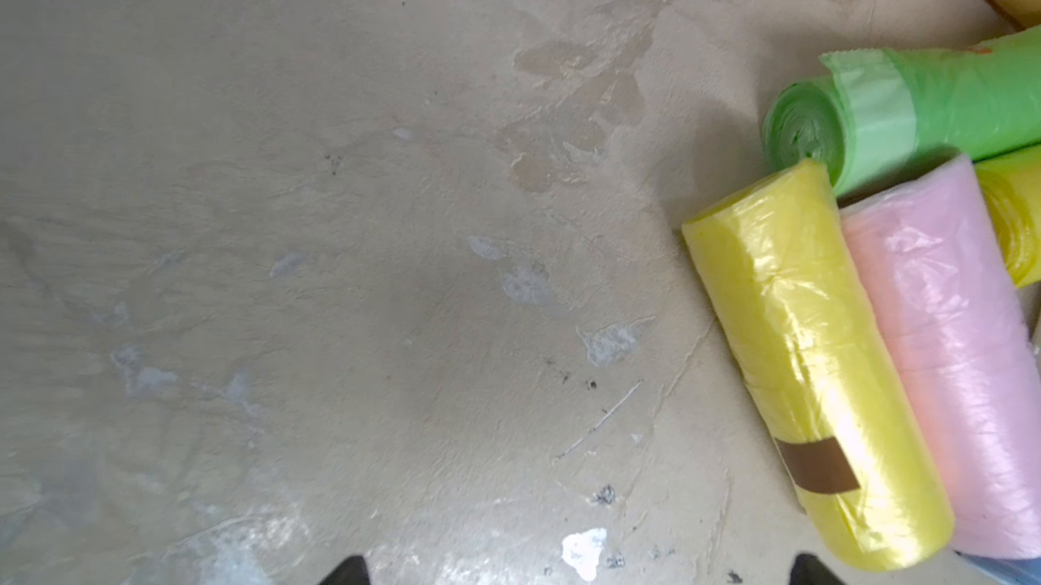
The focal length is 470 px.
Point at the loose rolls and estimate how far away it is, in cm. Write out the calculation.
Position in the image: (954, 350)
Edges: (903, 183), (1031, 557)
Size in the image = √((1031 − 903)² + (557 − 183)²) = 395 px
Actual size ≈ 13.0 cm
Depth = focal length × actual size ÷ size in the image = 470 × 13.0 ÷ 395 = 15.5 cm
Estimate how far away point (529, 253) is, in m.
0.159
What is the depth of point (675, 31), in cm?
17.6
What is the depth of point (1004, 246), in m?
0.171
